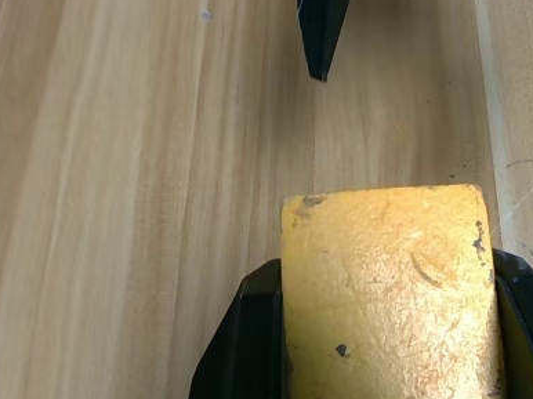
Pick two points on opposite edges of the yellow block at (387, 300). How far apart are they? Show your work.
True size ≈ 4.0 cm
Opposite edges: (285, 308), (494, 292)
Size in pixels = √((494 - 285)² + (308 - 292)²) = 210 px
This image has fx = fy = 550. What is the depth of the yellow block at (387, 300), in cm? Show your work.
Distance = focal length · true size / size in pixels = 550 · 4.0 / 210 = 10.5 cm
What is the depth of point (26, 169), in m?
0.249
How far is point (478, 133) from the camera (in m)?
0.245
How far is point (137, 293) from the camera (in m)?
0.230
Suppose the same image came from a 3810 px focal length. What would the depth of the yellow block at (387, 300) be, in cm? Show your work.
Distance = focal length · true size / size in pixels = 3810 · 4.0 / 210 = 72.6 cm
